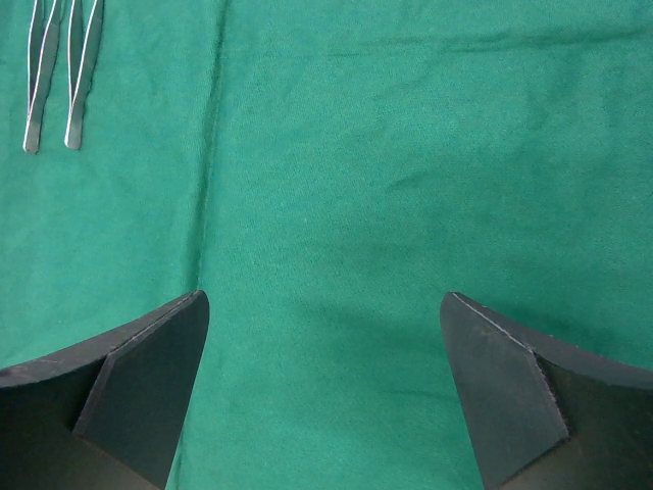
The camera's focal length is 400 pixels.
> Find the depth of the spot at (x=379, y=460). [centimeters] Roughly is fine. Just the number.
22
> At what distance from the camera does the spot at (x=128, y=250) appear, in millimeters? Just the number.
269
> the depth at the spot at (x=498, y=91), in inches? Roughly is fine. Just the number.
8
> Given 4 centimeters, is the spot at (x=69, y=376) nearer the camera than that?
nope
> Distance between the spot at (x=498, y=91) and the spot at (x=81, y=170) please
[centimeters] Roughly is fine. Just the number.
27
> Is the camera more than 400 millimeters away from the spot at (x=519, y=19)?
nope
